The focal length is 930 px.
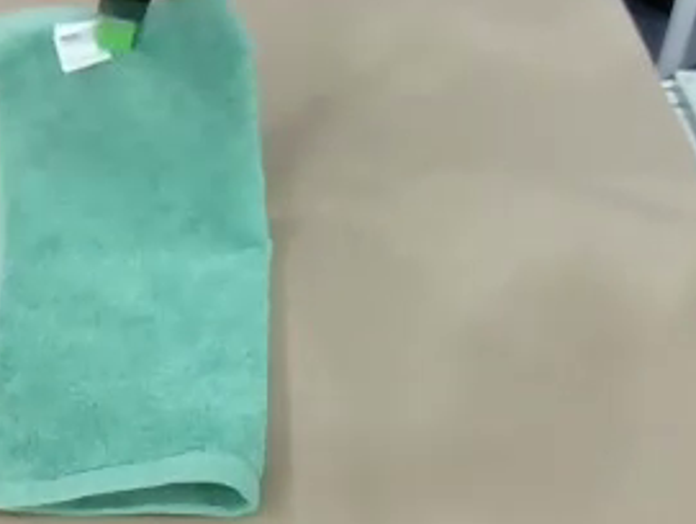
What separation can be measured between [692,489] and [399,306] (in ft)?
0.666

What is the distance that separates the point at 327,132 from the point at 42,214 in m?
0.216

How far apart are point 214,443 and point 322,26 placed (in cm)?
41.6

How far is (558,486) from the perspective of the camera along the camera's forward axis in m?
0.482

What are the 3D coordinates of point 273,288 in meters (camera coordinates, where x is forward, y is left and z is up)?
(0.568, 0.045, -0.016)

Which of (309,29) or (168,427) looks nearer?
(168,427)

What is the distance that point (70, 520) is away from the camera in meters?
0.448

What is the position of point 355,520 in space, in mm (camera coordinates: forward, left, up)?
(460, -5, -130)

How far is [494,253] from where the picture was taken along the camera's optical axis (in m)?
0.599

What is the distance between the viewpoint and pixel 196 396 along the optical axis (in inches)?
19.91

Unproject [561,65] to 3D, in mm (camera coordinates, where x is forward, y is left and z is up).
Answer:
(756, -178, 165)

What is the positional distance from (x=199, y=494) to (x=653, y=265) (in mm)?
336

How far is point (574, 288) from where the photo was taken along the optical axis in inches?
23.00

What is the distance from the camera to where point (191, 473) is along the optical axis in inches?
18.21

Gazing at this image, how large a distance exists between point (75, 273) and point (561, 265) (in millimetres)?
308

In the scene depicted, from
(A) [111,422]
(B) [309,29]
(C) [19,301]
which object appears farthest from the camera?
(B) [309,29]

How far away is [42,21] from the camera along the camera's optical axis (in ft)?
1.789

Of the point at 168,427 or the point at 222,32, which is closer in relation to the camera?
the point at 168,427

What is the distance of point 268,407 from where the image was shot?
0.501 m

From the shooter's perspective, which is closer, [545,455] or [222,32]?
[545,455]

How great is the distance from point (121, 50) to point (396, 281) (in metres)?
0.216

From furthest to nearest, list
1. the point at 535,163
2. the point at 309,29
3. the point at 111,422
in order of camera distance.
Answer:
the point at 309,29, the point at 535,163, the point at 111,422

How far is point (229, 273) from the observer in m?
0.563
